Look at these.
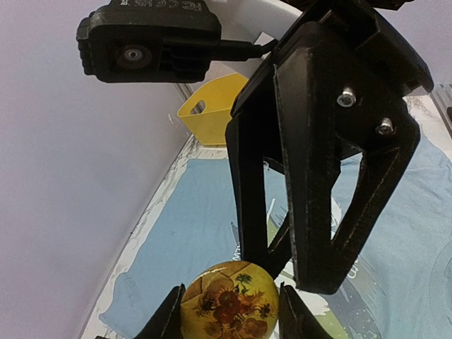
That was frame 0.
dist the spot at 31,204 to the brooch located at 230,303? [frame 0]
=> From the spot at 31,204 to the brooch located at 230,303 it is 49.1 cm.
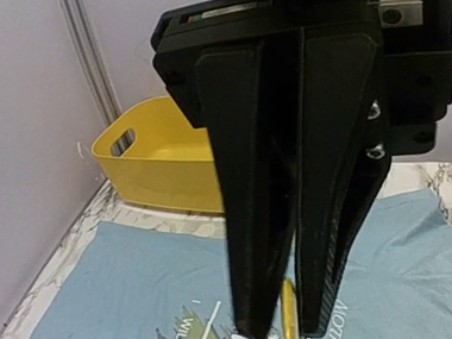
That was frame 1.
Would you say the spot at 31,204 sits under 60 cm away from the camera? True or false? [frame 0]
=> true
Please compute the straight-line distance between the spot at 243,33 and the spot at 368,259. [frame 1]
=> The actual distance between the spot at 243,33 and the spot at 368,259 is close to 44.8 cm.
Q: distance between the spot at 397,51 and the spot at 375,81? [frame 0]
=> The direct distance between the spot at 397,51 and the spot at 375,81 works out to 1.8 cm.
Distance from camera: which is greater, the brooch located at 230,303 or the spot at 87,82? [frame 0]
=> Of the brooch located at 230,303 and the spot at 87,82, the camera is farther from the spot at 87,82.
